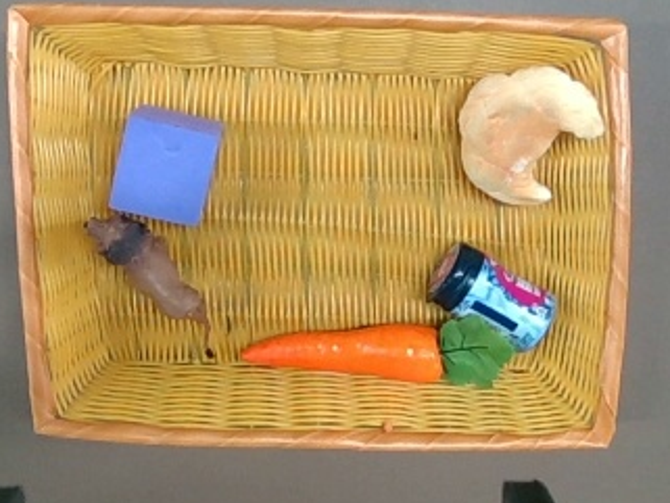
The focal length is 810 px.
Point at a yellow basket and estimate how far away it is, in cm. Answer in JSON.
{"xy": [343, 197], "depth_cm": 57.9}
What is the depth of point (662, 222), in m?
0.590
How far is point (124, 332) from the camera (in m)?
0.588
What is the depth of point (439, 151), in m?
0.575
